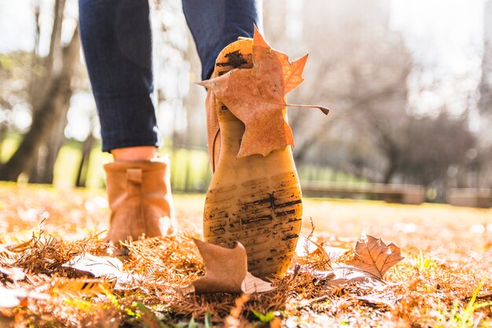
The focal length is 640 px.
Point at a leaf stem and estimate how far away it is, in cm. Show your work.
Pixel: (310, 106)
Opposite edges: (285, 104), (329, 110)
Apparent span = sqrt((329 - 285)^2 + (110 - 104)^2) = 44 px
True span ≈ 4.8 cm
Distance = focal length * true span / apparent span = 640 * 4.8 / 44 = 69.8 cm
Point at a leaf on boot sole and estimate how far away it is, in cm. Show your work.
Pixel: (262, 97)
Opposite edges: (258, 31), (262, 154)
Apparent span = sqrt((262 - 258)^2 + (154 - 31)^2) = 123 px
True span ≈ 13.5 cm
Distance = focal length * true span / apparent span = 640 * 13.5 / 123 = 70.2 cm
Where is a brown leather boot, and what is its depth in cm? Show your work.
Pixel: (248, 186)
Opposite edges: (220, 53), (269, 275)
Apparent span = sqrt((269 - 220)^2 + (275 - 53)^2) = 227 px
True span ≈ 25.0 cm
Distance = focal length * true span / apparent span = 640 * 25.0 / 227 = 70.5 cm
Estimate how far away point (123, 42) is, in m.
0.933
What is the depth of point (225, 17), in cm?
82.3
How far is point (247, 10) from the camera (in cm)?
82.9
